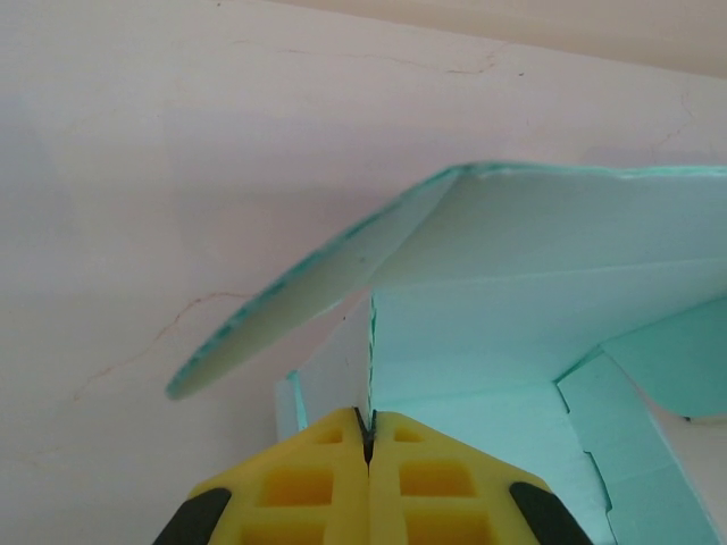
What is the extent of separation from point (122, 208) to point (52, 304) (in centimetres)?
6.0

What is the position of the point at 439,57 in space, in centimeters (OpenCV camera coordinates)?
(6.6, -18.9, 39.0)

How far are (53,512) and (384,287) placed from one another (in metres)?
0.145

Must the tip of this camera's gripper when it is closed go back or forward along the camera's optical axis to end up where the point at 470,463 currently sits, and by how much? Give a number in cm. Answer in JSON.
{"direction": "back", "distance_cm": 2.4}

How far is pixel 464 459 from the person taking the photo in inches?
2.79

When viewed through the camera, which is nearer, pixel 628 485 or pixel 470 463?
pixel 470 463

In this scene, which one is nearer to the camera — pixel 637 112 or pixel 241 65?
pixel 241 65

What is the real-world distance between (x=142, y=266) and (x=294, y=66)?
199 mm

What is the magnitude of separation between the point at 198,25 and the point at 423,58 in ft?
0.599

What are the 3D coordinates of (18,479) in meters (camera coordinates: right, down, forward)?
(-0.124, 0.075, 0.159)

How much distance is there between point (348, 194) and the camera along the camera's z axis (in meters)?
0.274

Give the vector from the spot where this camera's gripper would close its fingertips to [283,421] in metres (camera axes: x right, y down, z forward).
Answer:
(-0.035, 0.028, 0.093)

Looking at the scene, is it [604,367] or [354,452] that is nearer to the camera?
[354,452]

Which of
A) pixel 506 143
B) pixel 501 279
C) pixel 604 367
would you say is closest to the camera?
pixel 501 279

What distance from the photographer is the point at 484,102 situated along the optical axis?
1.208 ft

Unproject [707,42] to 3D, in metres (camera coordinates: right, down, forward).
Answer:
(0.379, -0.253, 0.489)

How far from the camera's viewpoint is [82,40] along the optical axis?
0.294 meters

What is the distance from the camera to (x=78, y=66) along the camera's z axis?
0.280 meters

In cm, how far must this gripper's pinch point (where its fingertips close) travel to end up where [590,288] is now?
9.7

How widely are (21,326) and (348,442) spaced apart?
18.0 cm

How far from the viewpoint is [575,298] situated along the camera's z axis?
0.153 metres

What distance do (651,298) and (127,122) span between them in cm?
28.6

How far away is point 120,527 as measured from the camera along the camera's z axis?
0.520ft

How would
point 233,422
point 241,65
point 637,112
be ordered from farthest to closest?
point 637,112, point 241,65, point 233,422

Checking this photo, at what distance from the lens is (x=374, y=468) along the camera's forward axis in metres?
0.068

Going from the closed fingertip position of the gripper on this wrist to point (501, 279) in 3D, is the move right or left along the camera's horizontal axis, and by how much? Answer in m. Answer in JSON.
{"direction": "right", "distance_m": 0.038}

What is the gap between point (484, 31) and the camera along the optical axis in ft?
1.436
